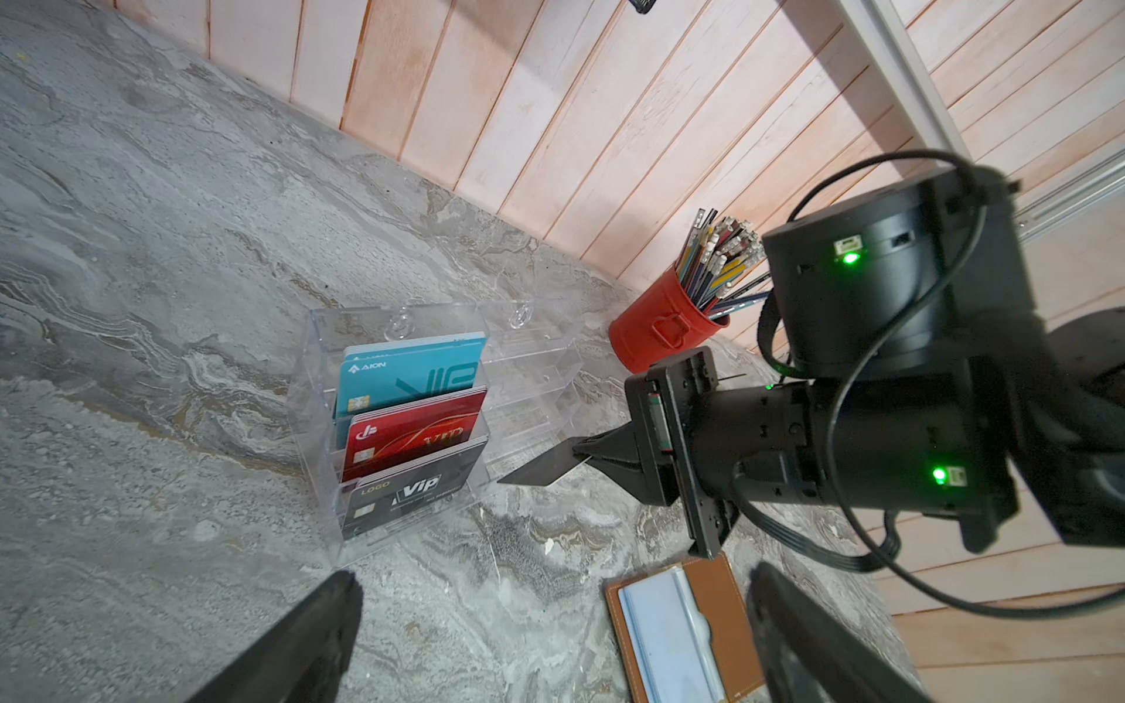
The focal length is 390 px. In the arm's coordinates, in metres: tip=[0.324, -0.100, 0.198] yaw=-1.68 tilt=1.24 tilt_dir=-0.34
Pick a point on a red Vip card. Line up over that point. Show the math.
Red Vip card: pixel (392, 435)
Where the gripper would land: (356, 670)
Error right in the picture ≈ -0.023 m, ignoring height (the point only appears right of the landing spot because of the viewpoint)
Error up in the picture ≈ 0.096 m
Picture right, in the arm's axes = (cos(yaw), sin(yaw)) = (cos(-1.68), sin(-1.68)) = (-0.109, -0.994)
Picture up, in the arm's axes = (-sin(yaw), cos(yaw)) = (0.994, -0.109)
Move = error right × picture right + error up × picture up = -0.023 × (-0.109, -0.994) + 0.096 × (0.994, -0.109) = (0.098, 0.012) m
Goal = tip + move = (0.324, -0.100) + (0.098, 0.012) = (0.422, -0.088) m
Distance to move = √(0.098² + 0.012²) = 0.099 m
Lined up to begin with (within 0.02 m)? 0.099 ≥ 0.02, so no
